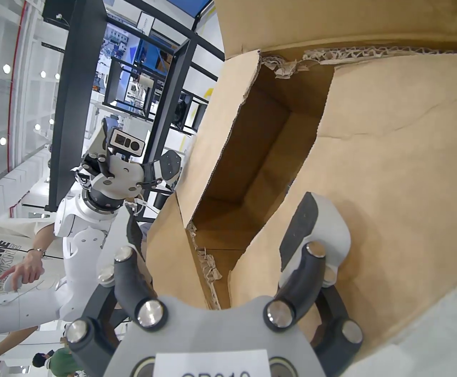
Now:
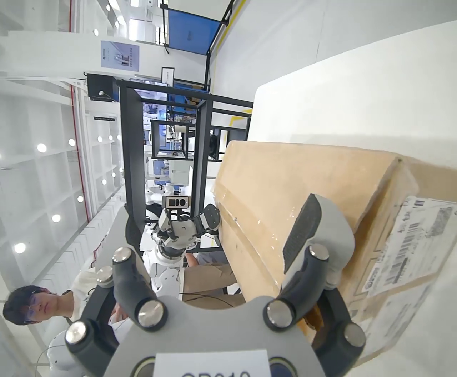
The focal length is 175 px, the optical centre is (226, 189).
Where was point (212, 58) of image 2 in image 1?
[200, 23]
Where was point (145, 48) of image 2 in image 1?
out of view
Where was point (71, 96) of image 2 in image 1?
[21, 13]
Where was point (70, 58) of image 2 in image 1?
out of view
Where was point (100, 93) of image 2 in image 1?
[58, 16]
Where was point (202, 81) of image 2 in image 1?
[183, 44]
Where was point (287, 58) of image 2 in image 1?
hidden
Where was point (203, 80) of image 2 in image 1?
[184, 43]
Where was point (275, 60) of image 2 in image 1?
hidden
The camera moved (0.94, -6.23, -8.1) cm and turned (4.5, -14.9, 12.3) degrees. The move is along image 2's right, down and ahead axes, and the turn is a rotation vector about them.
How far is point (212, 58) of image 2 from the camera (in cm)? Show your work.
In image 1: (200, 23)
Lens distortion: too large to triangulate
Estimated depth ≈ 308.8 cm
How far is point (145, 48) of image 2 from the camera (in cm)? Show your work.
In image 1: out of view, so can't triangulate
Estimated depth ≈ 294.5 cm
